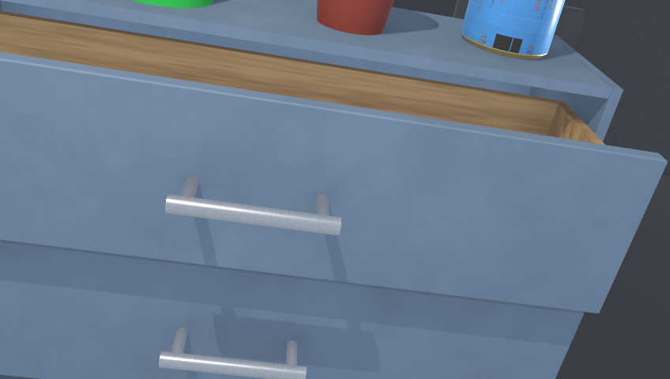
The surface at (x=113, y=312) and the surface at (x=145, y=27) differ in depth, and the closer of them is the surface at (x=113, y=312).
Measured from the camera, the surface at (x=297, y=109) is 390 mm away.
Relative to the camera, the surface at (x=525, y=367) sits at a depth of 514 mm.
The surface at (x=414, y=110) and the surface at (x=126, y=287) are 270 mm apart.
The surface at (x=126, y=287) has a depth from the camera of 465 mm.
